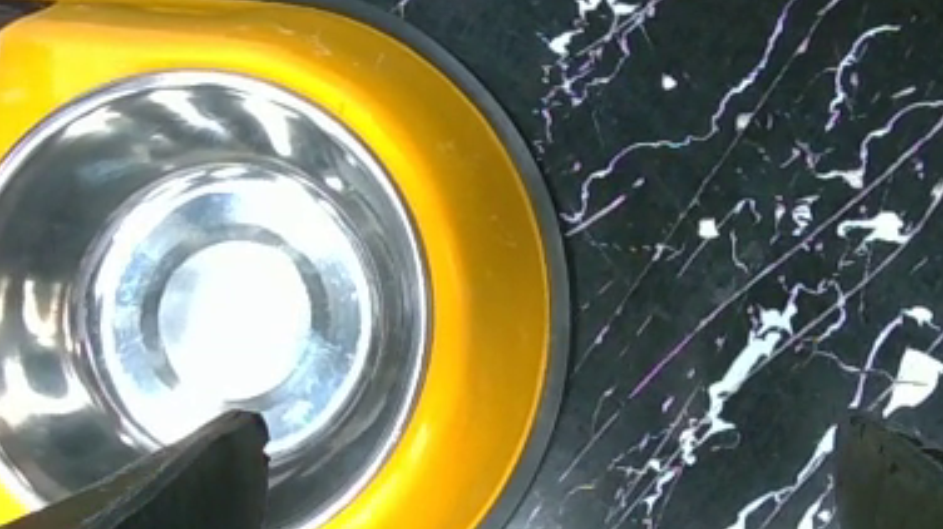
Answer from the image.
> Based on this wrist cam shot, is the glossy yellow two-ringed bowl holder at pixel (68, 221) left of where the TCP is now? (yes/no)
Yes.
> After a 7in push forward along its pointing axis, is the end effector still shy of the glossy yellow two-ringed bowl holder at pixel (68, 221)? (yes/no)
No.
